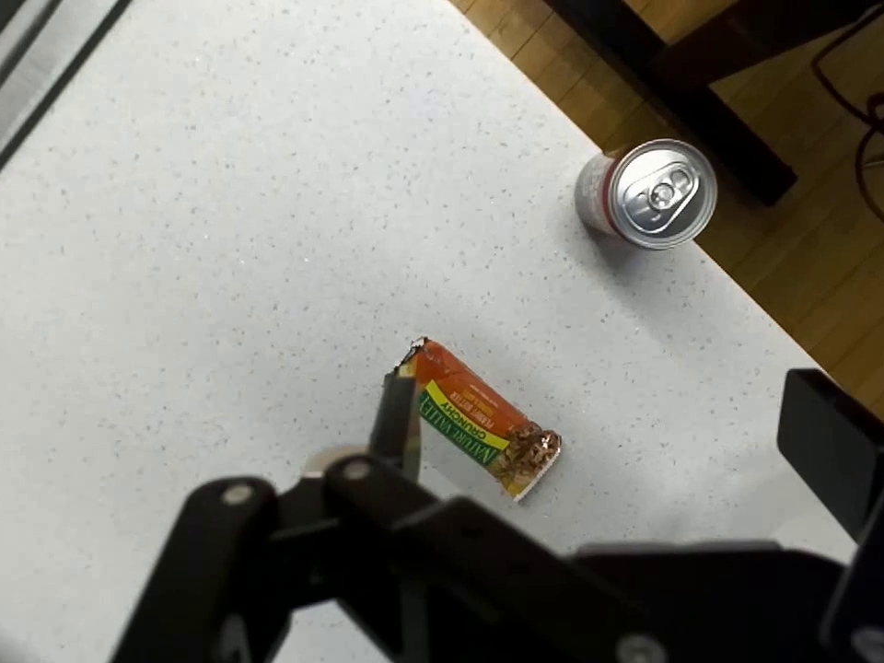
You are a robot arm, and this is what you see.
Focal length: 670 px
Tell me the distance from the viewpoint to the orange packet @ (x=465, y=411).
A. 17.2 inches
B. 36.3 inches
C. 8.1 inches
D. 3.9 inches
A

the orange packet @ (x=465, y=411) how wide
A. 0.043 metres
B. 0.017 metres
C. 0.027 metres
A

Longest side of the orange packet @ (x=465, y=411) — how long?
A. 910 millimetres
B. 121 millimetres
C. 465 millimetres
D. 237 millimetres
B

